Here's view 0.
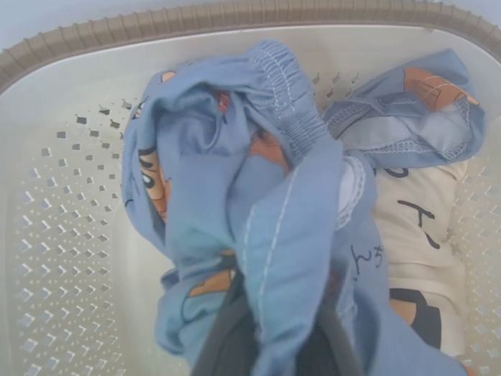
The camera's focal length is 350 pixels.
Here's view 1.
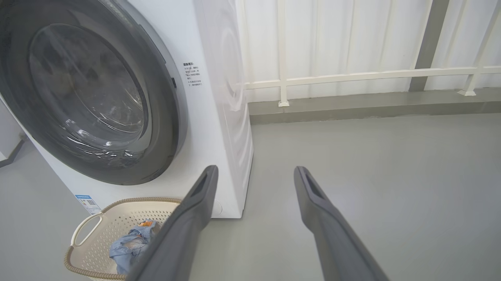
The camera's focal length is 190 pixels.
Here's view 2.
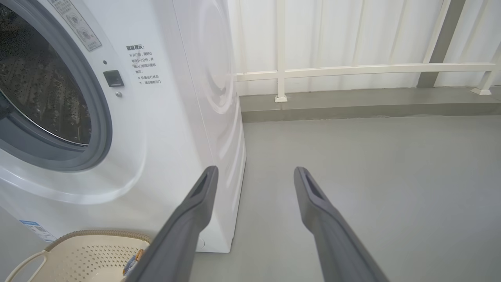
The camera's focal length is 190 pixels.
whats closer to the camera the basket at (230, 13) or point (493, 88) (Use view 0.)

The basket at (230, 13).

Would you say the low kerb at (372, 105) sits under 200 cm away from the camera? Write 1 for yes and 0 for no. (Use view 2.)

1

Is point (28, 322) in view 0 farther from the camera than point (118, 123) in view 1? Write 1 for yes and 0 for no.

0

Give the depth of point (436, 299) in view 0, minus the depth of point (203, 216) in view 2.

12 cm.

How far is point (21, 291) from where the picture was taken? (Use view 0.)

About 17 cm.

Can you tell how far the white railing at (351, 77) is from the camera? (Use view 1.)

About 114 cm.

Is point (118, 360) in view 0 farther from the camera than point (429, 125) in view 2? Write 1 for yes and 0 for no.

0

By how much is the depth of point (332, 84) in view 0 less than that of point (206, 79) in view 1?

18 cm.

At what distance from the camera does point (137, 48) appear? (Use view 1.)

About 33 cm.

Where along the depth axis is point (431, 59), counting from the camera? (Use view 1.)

About 104 cm.

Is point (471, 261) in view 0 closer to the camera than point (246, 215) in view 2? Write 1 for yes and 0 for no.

1

